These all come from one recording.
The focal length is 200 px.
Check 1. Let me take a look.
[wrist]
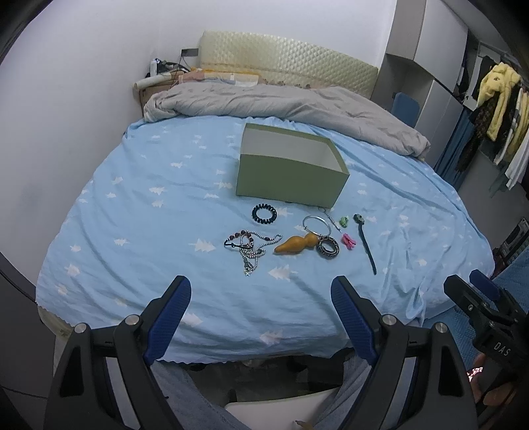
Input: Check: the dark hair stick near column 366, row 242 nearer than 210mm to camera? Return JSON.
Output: {"answer": false}
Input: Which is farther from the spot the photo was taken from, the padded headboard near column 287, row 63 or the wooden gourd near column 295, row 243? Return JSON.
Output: {"answer": "padded headboard"}
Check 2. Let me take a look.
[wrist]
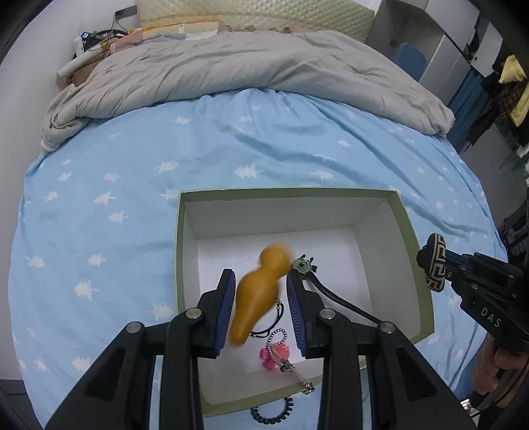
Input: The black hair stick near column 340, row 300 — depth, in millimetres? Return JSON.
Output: {"answer_mm": 244}
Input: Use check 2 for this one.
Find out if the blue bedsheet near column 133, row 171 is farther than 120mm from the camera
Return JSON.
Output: {"answer": true}
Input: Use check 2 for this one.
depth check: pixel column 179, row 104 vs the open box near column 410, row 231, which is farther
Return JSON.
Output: {"answer": "pixel column 179, row 104"}
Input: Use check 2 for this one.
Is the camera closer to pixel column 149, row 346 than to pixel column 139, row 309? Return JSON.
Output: {"answer": true}
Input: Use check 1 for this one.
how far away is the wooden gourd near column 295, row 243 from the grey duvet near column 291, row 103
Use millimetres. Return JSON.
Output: {"answer_mm": 755}
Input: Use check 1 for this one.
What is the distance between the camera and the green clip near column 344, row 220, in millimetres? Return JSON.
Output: {"answer_mm": 450}
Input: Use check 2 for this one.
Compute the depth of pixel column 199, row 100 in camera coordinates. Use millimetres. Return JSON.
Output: {"answer_mm": 398}
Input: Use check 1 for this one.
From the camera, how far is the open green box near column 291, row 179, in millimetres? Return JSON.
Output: {"answer_mm": 427}
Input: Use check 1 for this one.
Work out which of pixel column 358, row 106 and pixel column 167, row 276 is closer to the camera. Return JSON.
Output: {"answer": "pixel column 167, row 276"}
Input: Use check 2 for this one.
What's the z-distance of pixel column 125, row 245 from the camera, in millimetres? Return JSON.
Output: {"answer_mm": 237}
